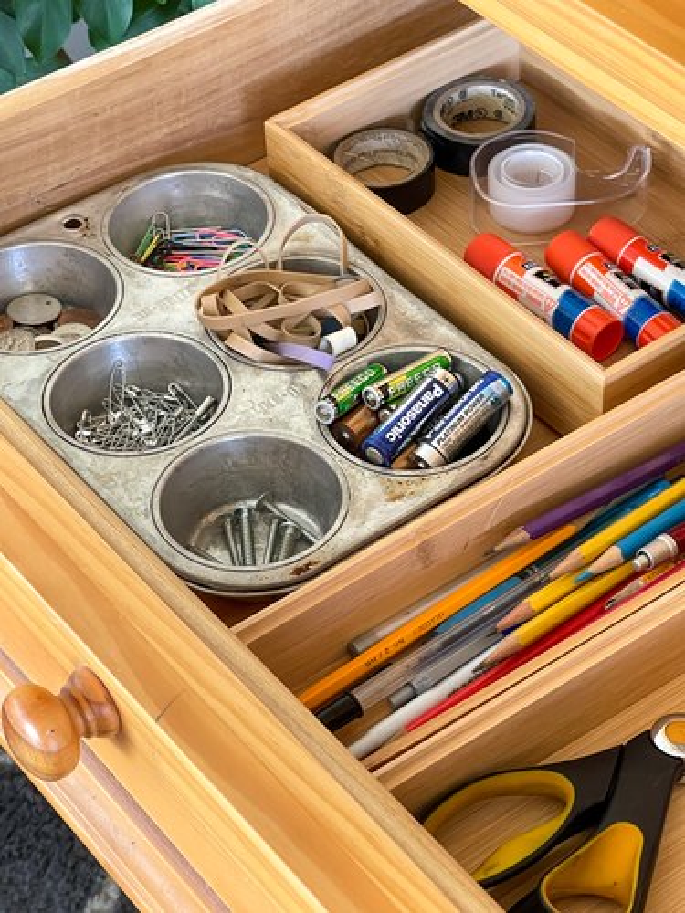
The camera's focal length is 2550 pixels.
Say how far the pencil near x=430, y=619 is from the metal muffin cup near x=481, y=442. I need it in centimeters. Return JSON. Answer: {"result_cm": 10.0}
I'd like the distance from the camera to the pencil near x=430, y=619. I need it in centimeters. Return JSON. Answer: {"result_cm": 93.4}
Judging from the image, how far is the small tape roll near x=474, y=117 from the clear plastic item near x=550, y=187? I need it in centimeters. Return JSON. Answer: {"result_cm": 7.1}
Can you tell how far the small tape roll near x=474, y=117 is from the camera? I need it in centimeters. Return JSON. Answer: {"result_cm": 113.5}
